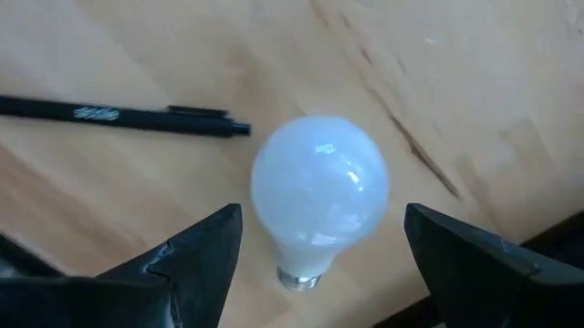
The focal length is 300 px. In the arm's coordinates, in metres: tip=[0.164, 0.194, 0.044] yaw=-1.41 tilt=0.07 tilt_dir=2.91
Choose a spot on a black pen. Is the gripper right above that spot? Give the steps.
Black pen: at (128, 116)
Where the gripper would land: (320, 156)
Gap right in the picture ~ -0.094 m
Gap up in the picture ~ 0.024 m
Picture right, in the arm's axes = (cos(yaw), sin(yaw)) = (cos(-1.41), sin(-1.41)) = (0.160, -0.987)
Picture up, in the arm's axes = (-sin(yaw), cos(yaw)) = (0.987, 0.160)
Move = gap right * picture right + gap up * picture up = -0.094 * (0.160, -0.987) + 0.024 * (0.987, 0.160) = (0.009, 0.097) m
Goal = tip + move = (0.164, 0.194) + (0.009, 0.097) = (0.173, 0.291) m
Distance to move = sqrt(0.009**2 + 0.097**2) = 0.097 m
Lined up (within 0.02 m)? 0.097 >= 0.02, so no
